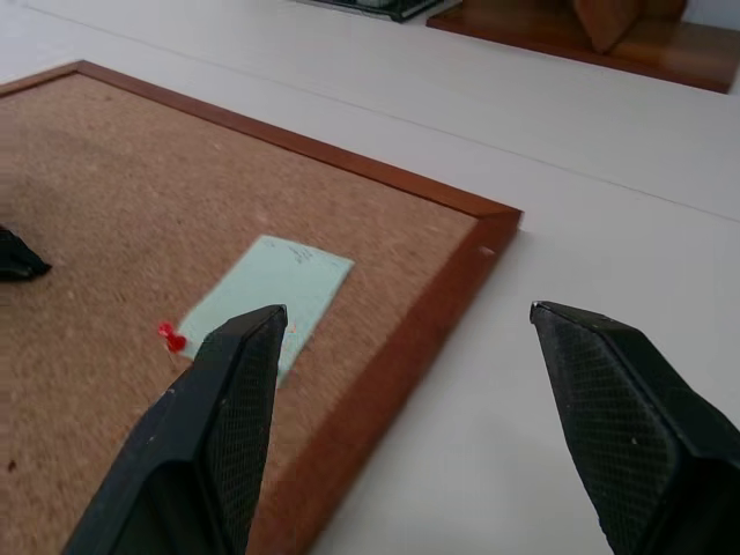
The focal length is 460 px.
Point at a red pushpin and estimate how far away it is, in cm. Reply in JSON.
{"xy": [176, 341], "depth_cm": 17.4}
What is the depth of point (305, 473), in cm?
14.2
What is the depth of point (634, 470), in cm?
6.6
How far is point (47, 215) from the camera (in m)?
0.235
